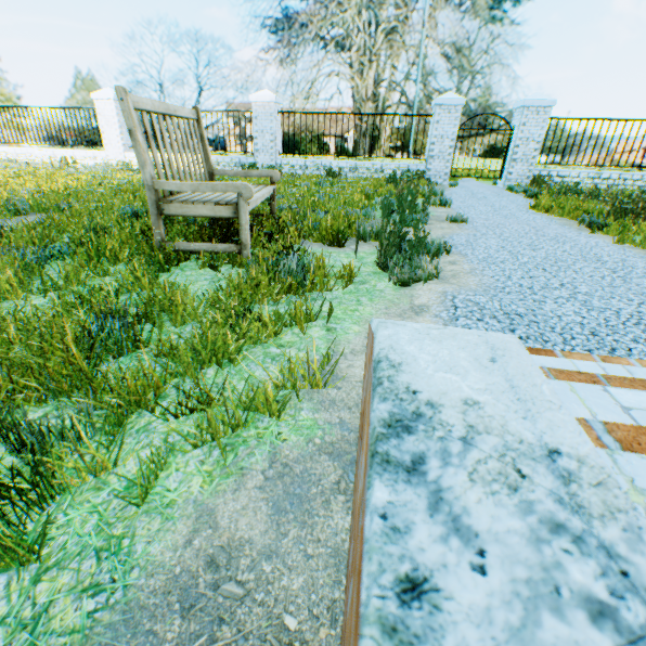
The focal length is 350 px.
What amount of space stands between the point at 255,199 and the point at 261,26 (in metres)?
63.8

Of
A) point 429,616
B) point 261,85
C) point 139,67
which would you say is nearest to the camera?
point 429,616

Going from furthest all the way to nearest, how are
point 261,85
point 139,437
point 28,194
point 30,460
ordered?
point 261,85, point 28,194, point 139,437, point 30,460

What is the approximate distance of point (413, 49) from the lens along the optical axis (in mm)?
52444

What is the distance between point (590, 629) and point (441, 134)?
12.2 metres

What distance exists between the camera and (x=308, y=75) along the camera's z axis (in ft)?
178

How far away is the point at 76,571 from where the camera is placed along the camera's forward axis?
3.10ft

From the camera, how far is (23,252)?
9.07ft

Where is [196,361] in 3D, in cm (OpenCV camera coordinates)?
(-64, 19, 174)

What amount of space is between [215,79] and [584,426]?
6609 cm

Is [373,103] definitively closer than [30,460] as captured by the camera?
No

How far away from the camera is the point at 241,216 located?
3024 mm

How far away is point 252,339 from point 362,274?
1.53 meters

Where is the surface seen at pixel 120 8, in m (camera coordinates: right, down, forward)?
(-27.00, -42.03, 44.45)

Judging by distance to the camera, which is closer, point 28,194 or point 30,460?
point 30,460

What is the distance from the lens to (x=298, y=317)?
7.35ft

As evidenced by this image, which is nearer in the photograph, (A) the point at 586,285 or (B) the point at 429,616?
(B) the point at 429,616

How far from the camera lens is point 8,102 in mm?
43756

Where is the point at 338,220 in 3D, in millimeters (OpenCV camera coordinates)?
(195, -1318, 4415)

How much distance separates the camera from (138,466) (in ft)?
4.10

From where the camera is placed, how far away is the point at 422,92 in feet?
182

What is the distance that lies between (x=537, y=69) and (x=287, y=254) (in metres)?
68.1

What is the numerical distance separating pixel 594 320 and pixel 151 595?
2866 mm
